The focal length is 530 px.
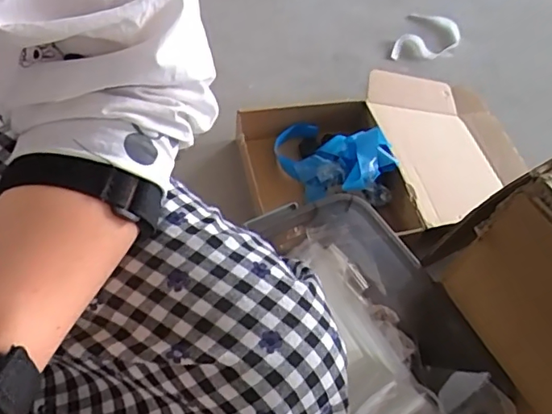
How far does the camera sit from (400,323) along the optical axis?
79.1 centimetres

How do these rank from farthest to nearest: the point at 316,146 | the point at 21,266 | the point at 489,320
the point at 316,146 > the point at 489,320 > the point at 21,266

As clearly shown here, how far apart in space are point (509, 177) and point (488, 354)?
50.9 cm

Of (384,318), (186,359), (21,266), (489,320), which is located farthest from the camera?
(384,318)

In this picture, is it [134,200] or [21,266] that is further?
[134,200]

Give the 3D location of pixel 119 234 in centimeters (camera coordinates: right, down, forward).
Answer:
(-7.7, 1.4, 26.2)

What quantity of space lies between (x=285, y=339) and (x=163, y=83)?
142 mm

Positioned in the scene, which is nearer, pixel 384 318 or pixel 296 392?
pixel 296 392

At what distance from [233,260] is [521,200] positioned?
385 millimetres

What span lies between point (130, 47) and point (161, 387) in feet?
0.569

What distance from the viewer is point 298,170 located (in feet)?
3.386

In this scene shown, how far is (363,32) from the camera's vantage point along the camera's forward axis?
4.741 ft

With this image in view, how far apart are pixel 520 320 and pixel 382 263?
21.3cm

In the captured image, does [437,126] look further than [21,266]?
Yes

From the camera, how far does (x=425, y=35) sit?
4.619 ft

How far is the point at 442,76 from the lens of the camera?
127.6 cm

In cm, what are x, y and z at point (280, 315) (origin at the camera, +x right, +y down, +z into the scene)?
(0.2, 5.6, 27.6)

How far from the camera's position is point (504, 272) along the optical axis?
2.008 feet

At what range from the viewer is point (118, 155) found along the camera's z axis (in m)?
0.254

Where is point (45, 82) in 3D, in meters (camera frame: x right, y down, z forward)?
(-0.111, -0.060, 0.258)

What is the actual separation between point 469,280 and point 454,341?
9.2 cm

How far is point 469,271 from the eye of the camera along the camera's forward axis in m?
0.658

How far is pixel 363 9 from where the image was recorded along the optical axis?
152.0 centimetres
